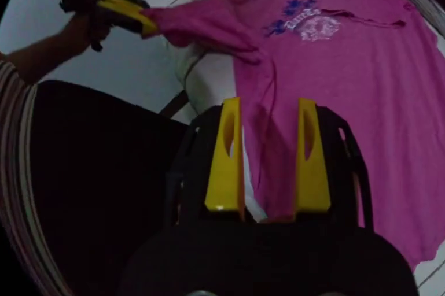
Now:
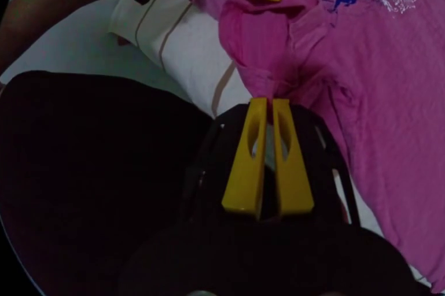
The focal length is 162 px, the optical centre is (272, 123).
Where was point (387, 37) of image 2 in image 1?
[291, 55]
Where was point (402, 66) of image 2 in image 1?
[294, 73]
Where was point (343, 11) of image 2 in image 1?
[272, 37]
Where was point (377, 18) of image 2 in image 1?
[291, 44]
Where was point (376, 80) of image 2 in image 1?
[271, 78]
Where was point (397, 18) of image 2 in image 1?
[305, 44]
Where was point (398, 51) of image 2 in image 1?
[296, 64]
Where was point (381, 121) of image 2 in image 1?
[265, 102]
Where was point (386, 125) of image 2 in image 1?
[268, 105]
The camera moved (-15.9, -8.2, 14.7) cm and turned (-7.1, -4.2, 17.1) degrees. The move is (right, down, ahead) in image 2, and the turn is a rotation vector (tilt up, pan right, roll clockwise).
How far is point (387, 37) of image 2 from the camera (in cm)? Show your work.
In image 1: (291, 55)
Lens distortion: too large to triangulate
Estimated depth ≈ 18.9 cm
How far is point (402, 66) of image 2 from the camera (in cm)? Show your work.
In image 1: (294, 73)
Lens distortion: too large to triangulate
Estimated depth ≈ 18.5 cm
